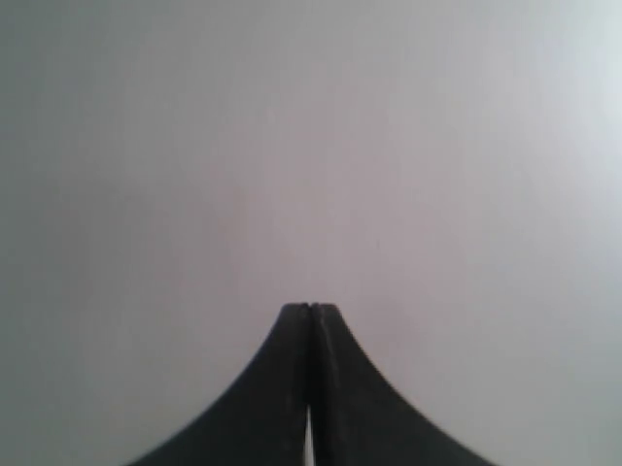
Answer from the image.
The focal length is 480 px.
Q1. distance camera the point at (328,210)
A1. Seen from the camera, the point at (328,210) lies at a depth of 81.8 cm.

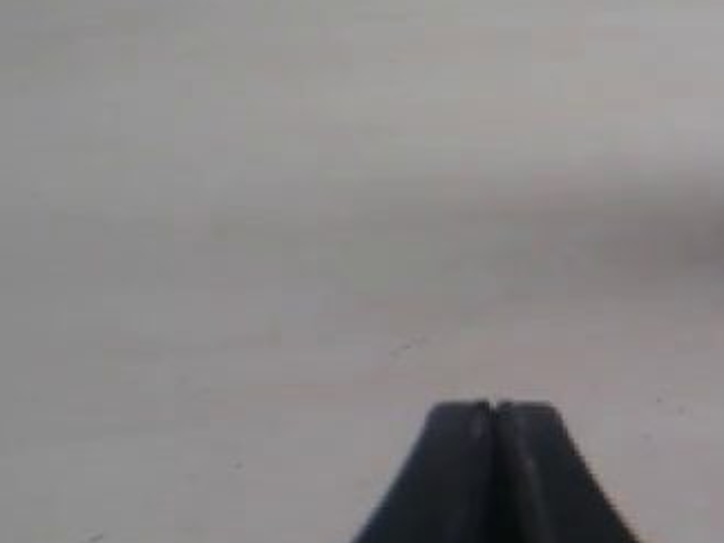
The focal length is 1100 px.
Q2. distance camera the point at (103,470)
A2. Seen from the camera, the point at (103,470) lies at a depth of 35.6 cm.

